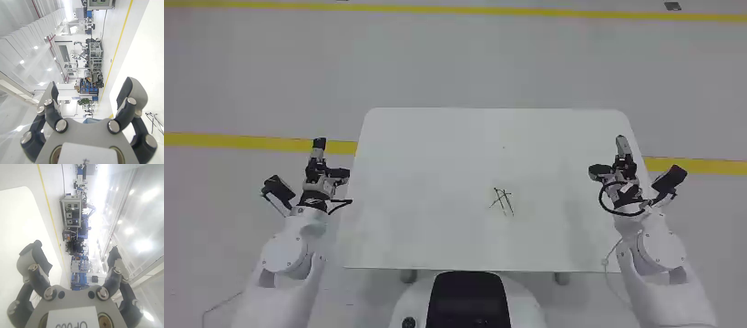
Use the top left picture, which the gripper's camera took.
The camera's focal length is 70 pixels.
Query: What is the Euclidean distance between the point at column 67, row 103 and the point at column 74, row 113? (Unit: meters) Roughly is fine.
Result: 1.21 meters
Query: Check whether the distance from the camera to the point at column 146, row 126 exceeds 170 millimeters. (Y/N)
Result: Y
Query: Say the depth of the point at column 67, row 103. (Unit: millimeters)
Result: 7372 millimeters
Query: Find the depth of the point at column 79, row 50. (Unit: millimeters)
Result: 6370 millimeters
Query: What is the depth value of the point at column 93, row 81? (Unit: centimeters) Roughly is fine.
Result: 451 centimeters
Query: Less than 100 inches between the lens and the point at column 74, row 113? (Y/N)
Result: N
